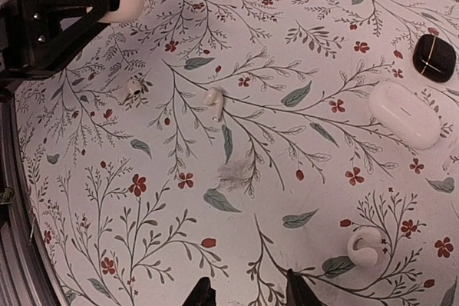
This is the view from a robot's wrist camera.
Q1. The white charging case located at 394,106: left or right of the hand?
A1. right

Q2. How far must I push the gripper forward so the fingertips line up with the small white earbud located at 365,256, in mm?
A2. around 45 millimeters

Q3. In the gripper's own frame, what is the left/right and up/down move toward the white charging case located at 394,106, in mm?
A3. 113 millimeters to the right and 44 millimeters up

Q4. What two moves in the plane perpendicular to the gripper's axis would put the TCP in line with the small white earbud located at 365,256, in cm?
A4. 7.7 centimeters to the right and 3.9 centimeters down

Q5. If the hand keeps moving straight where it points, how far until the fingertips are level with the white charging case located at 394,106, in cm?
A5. around 11.2 centimeters

